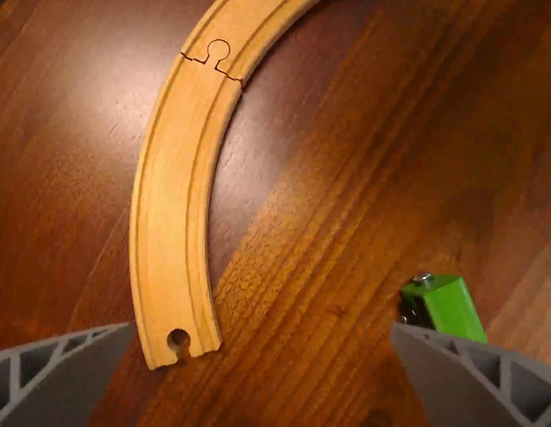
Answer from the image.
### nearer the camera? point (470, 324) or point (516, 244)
point (470, 324)

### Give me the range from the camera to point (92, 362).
9 centimeters

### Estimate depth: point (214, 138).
20 centimeters

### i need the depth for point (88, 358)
9 centimeters

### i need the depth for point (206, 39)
21 centimeters

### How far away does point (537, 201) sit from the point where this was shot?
22 centimeters

